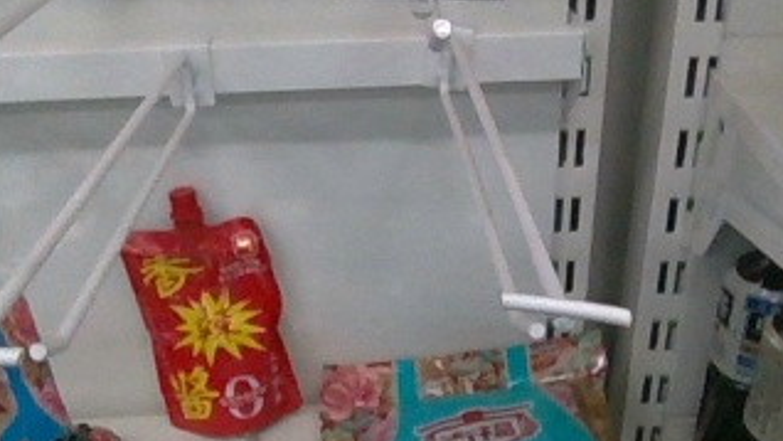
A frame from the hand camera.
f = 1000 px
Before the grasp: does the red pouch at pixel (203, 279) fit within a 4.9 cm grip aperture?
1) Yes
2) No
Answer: 2)
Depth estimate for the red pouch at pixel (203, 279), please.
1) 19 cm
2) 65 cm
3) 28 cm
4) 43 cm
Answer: 2)
